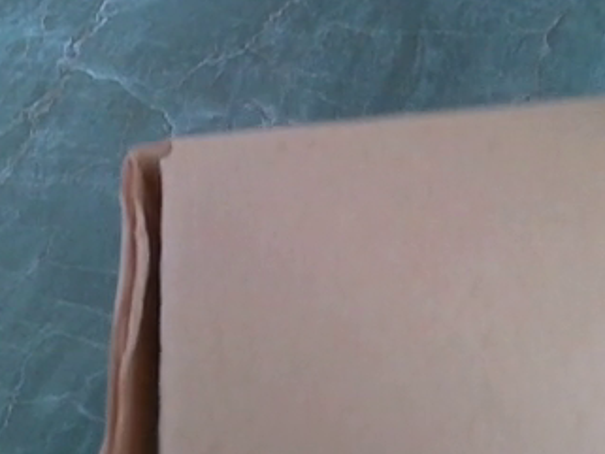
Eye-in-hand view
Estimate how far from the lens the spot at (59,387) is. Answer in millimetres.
Looks like 155 mm.
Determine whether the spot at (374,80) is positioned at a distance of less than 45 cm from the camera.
yes
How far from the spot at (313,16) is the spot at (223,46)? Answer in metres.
Best guess: 0.028 m.
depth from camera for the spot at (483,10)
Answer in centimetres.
Somewhere near 21.2 cm.
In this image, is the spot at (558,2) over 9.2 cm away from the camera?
yes
